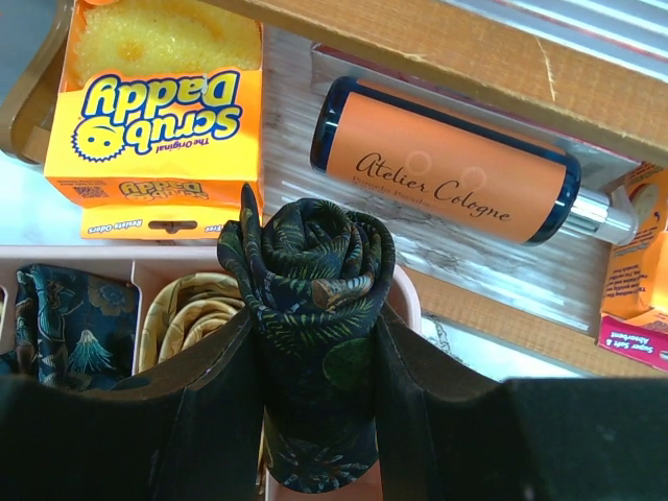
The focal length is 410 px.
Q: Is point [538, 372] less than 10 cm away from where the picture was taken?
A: no
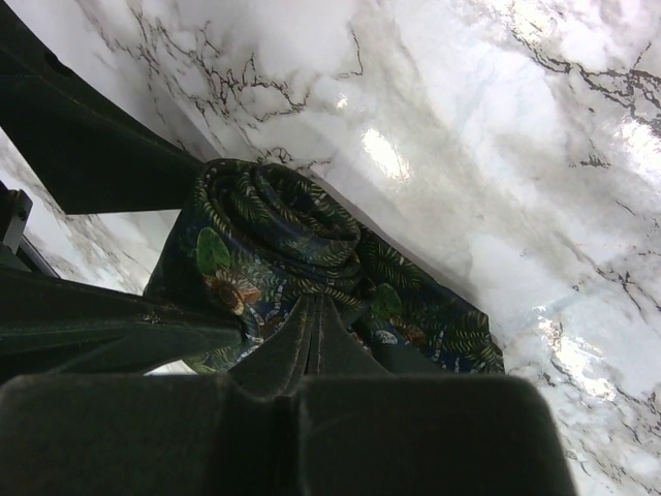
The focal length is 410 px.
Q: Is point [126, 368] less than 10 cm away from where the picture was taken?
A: no
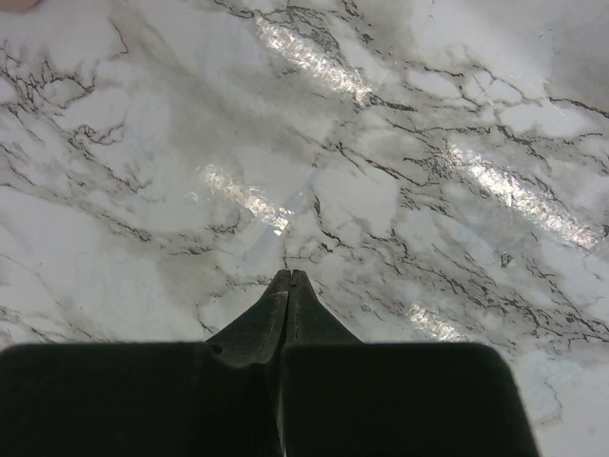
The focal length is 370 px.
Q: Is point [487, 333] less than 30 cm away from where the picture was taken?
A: yes
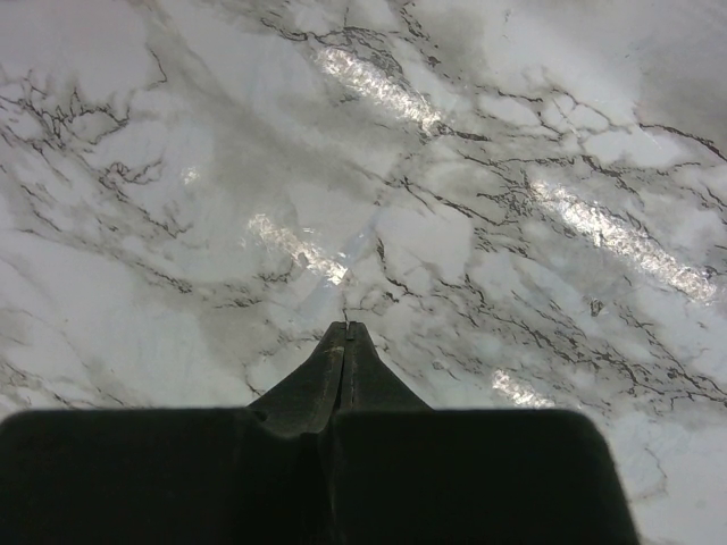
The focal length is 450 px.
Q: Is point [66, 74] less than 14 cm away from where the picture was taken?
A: no
